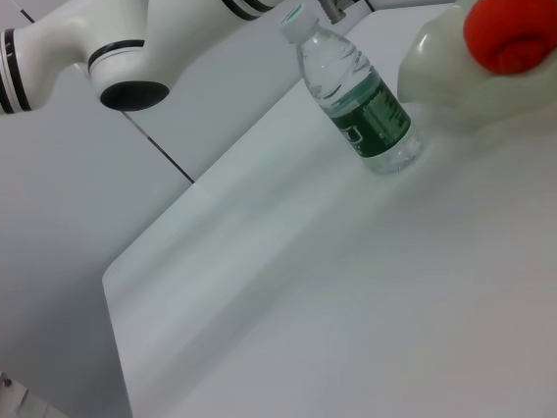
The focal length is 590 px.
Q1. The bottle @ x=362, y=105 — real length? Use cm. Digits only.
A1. 18

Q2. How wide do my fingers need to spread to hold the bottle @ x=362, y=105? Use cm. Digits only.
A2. 6

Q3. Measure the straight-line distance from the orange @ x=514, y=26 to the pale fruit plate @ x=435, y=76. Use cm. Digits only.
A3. 9

